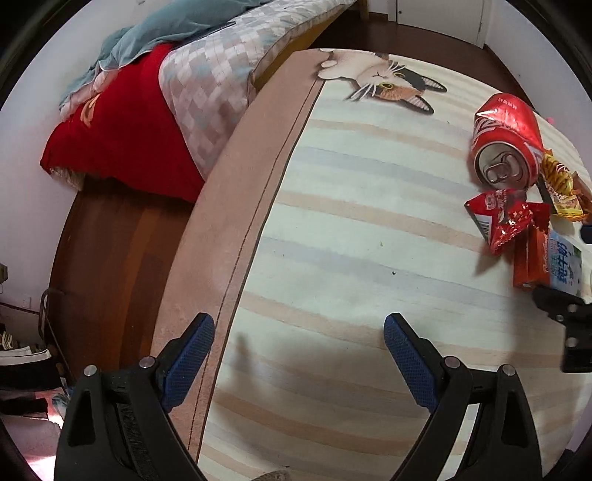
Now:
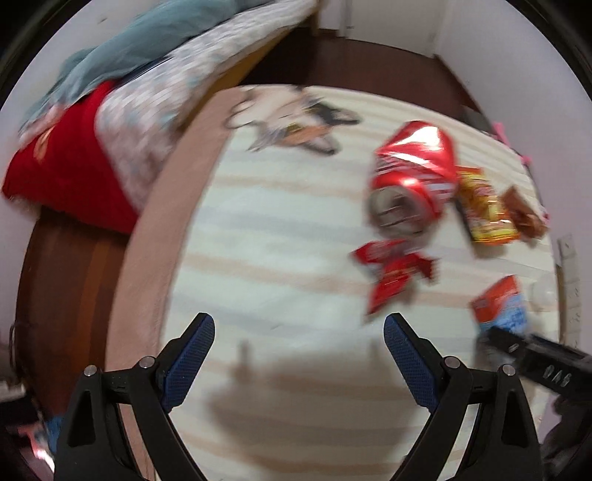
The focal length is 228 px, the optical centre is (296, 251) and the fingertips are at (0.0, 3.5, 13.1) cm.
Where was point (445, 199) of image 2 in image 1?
[539, 164]
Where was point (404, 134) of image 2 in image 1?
[496, 102]
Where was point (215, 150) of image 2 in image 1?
[307, 96]
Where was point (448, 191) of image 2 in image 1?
[540, 157]
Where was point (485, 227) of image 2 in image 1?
[561, 204]
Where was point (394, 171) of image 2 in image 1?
[498, 130]
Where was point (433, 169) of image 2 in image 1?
[527, 134]
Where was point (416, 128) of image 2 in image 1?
[505, 99]
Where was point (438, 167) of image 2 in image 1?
[530, 133]
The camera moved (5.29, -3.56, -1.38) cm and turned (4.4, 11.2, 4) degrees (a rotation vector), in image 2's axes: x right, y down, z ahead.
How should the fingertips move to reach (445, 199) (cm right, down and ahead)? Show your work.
In image 1: (539, 164)
Lens distortion: too large to triangulate
Estimated depth ≈ 15.8 cm
Right of the camera ≈ 12.5 cm
Down from the camera ≈ -4.4 cm
From the fingertips = (right, down, depth) - fingertips = (12.5, -4.4, 15.8) - (0.0, 3.5, 13.1) = (12.5, -7.9, 2.7) cm
Is that point where the fingertips would close? no
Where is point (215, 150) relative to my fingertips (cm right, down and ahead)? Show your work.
In image 1: (307, 96)
Lens distortion: too large to triangulate
Estimated depth ≈ 23.8 cm
Right of the camera ≈ -9.5 cm
Down from the camera ≈ -12.0 cm
From the fingertips = (right, down, depth) - fingertips = (-9.5, -12.0, 23.8) - (0.0, 3.5, 13.1) = (-9.5, -15.5, 10.7) cm
Is that point where the fingertips would close? no
